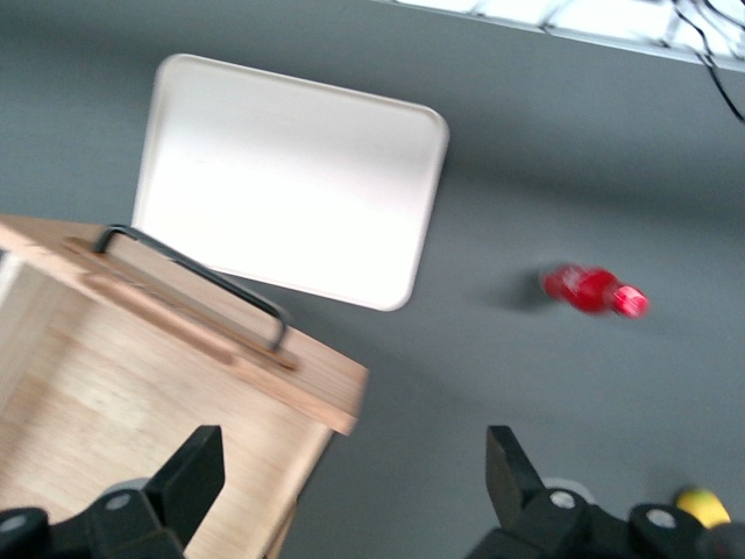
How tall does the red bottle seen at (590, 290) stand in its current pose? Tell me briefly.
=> Its top is 0.186 m up.
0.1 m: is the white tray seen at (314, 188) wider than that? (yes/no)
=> yes
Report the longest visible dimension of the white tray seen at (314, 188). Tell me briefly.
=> Around 0.396 m, longest side.
